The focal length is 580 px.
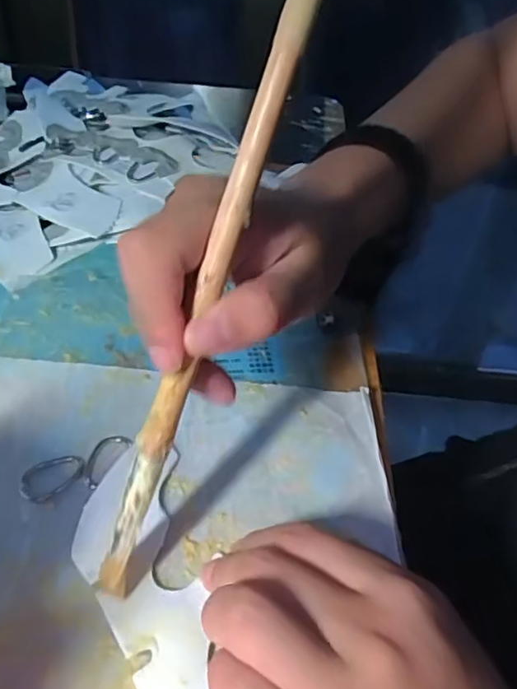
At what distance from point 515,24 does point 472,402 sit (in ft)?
3.262

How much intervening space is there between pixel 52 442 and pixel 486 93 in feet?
0.988

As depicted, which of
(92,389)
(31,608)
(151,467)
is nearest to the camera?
(151,467)

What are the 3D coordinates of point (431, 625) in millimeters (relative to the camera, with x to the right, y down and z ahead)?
(50, 81, 182)

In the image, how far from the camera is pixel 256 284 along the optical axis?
19.1cm

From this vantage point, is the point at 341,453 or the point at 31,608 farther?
the point at 341,453

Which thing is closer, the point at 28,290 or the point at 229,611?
the point at 229,611

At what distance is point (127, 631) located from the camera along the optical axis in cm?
22.8

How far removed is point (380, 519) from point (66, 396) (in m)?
0.166

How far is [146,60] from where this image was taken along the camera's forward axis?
44.57 inches

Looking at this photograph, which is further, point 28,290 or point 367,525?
point 28,290

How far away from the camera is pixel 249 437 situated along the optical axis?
29.9 cm

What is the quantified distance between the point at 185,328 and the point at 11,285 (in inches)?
8.71

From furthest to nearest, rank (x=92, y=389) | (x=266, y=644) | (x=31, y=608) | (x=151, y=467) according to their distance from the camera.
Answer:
(x=92, y=389) → (x=31, y=608) → (x=151, y=467) → (x=266, y=644)

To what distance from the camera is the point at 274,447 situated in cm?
29.7

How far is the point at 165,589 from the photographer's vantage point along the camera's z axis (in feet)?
0.795

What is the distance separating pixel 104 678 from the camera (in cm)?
22.1

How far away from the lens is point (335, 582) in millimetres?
193

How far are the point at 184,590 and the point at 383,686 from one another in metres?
0.099

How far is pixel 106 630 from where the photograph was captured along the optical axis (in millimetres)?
231

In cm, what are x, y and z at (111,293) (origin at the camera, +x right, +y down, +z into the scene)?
(-9.4, -3.4, 36.1)

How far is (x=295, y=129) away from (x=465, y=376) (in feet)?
2.651

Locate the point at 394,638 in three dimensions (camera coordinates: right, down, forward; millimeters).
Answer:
(38, 83, 177)
